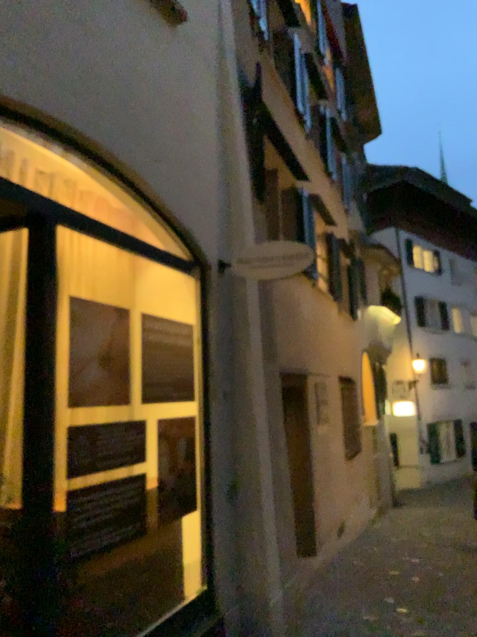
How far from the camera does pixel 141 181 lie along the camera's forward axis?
3.12m

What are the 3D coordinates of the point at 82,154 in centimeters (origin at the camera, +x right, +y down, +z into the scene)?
(-78, -78, 267)

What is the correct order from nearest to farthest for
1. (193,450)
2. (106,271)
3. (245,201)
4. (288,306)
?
(193,450), (106,271), (245,201), (288,306)

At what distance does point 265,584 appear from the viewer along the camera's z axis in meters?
3.88

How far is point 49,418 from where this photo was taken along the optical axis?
229 cm

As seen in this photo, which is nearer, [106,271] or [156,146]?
[156,146]

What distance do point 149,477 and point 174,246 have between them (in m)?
1.42

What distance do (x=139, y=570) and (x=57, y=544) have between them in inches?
30.2

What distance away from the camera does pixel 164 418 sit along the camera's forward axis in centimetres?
315

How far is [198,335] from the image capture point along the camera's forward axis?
370 centimetres

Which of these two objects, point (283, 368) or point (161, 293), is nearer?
point (161, 293)

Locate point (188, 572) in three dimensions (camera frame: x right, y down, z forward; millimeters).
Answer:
(-306, 1638, 3367)

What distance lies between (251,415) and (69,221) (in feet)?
6.94

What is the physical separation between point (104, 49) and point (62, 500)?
2.26 meters

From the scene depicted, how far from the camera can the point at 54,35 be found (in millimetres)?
2480

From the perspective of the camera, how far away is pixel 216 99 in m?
4.28

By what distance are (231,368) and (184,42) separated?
7.72 feet

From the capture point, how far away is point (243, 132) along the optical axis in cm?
461

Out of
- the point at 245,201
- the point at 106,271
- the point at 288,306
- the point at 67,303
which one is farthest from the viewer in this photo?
the point at 288,306

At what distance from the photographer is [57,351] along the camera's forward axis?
7.79 ft

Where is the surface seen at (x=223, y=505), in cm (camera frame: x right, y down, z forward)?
(-10, 136, 375)

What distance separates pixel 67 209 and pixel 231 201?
6.13 ft

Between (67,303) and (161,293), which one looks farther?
(161,293)
